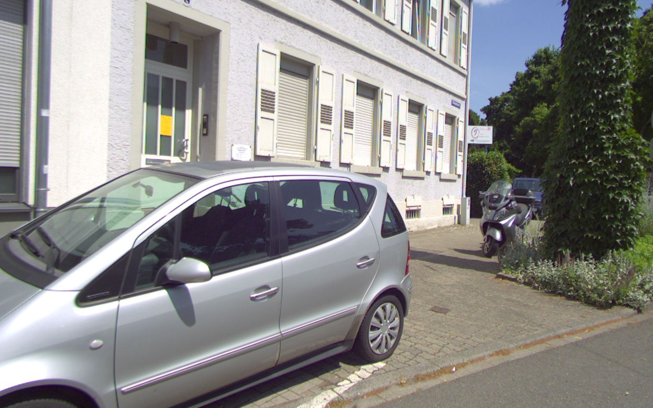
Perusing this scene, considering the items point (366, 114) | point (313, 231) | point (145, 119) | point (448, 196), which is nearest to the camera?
point (313, 231)

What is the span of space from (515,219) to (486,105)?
56.6 metres

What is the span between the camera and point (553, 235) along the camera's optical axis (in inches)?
277

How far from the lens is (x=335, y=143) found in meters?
9.57

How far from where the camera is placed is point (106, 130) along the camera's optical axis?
553cm

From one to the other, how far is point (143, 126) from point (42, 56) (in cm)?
185

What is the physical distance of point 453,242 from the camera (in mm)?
10507

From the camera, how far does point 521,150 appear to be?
47.7m

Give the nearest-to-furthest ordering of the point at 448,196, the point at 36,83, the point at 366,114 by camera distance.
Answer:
the point at 36,83 < the point at 366,114 < the point at 448,196

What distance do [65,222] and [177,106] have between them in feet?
17.7

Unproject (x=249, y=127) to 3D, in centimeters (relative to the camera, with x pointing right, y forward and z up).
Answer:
(-132, 754, 127)

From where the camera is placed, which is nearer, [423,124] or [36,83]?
[36,83]

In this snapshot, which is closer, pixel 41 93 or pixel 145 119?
pixel 41 93

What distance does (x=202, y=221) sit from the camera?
3.94m

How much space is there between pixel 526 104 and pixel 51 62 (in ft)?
158

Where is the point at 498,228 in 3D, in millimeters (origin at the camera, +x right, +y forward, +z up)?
(3357, 8834, -456)

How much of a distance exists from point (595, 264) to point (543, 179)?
1.47 m

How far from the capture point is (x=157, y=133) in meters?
6.75

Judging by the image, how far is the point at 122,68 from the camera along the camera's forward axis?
223 inches

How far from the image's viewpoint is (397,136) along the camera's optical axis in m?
11.6

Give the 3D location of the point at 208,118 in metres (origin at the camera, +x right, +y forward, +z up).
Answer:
(-1.91, 7.09, 1.33)

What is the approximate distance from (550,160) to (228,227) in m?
5.76

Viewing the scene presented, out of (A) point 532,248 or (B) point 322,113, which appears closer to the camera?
(A) point 532,248
